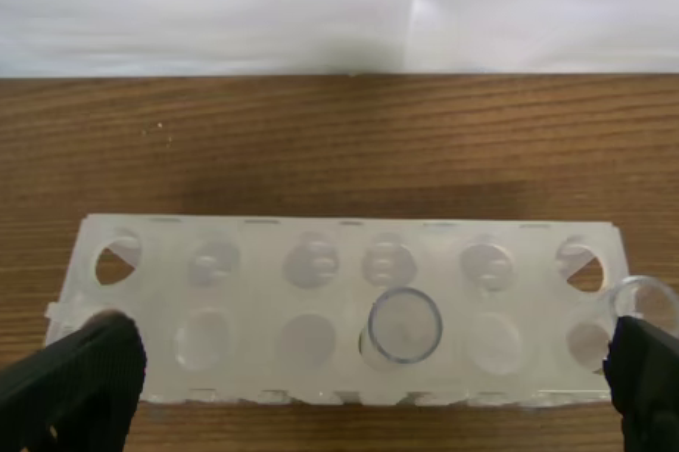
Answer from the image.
Operator: In which direction and by how much should the end effector translate sideways to align with the test tube at column 399, row 340?
Robot: 0.005m to the right to line up with the test tube at column 399, row 340.
